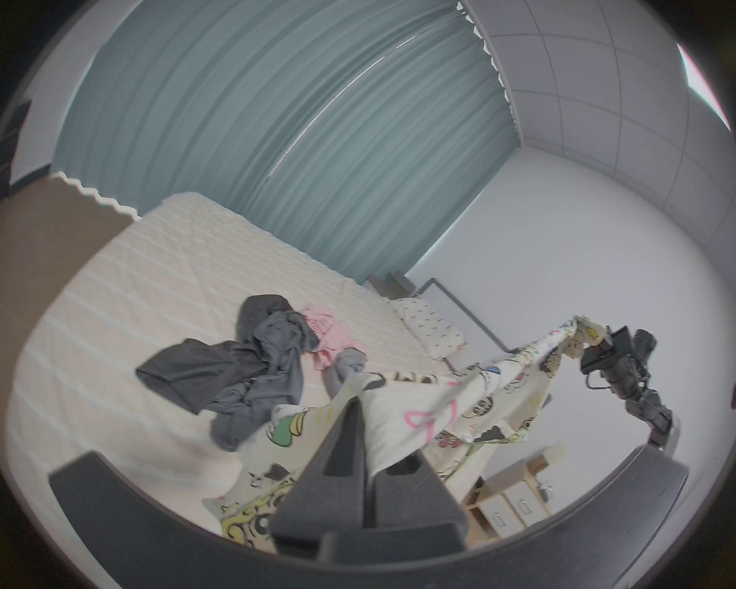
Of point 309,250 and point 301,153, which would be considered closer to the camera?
point 301,153

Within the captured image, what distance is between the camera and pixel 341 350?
0.58m

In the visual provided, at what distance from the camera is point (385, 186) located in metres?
1.48

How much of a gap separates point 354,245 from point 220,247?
1.21 meters

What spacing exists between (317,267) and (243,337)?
861mm

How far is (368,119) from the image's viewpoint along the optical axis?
1.09 m

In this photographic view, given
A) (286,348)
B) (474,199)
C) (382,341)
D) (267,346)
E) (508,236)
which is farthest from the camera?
(474,199)

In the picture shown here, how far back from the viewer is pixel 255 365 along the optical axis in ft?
1.09

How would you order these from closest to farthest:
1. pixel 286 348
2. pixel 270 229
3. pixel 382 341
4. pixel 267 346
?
pixel 267 346 → pixel 286 348 → pixel 382 341 → pixel 270 229

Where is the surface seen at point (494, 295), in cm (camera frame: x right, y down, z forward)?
(107.3, 1.3, 148.7)

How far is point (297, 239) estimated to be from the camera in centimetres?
145.6

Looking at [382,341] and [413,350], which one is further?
[413,350]

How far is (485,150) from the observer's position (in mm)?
1557

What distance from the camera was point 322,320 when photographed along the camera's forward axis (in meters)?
0.63

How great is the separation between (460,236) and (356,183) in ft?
3.98

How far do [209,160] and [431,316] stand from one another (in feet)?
6.51

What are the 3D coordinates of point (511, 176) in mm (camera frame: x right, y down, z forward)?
(1602, -1285, 1678)

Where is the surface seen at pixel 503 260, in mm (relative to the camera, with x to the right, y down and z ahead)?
(1210, -291, 1530)

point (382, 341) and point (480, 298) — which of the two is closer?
point (382, 341)

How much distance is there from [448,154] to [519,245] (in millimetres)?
1030

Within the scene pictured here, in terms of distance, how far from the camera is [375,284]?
2027 millimetres

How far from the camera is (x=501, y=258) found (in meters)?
1.55

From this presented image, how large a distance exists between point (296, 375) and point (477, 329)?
1532mm
